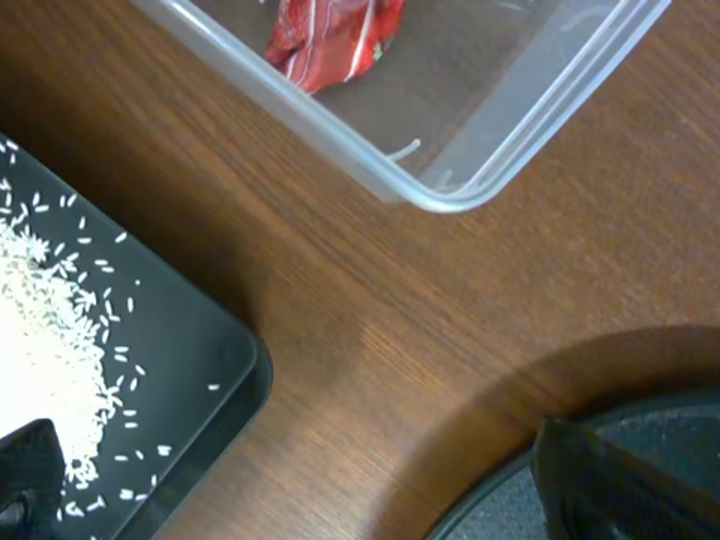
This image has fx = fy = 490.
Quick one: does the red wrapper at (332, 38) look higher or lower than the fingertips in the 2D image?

In the 2D image, the red wrapper at (332, 38) appears higher than the fingertips.

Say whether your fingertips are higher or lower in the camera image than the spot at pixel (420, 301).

The fingertips are lower in the camera image.

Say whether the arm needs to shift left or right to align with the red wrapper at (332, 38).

Confirmed: right.

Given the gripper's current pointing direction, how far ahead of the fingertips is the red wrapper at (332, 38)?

Around 16.9 centimeters forward.

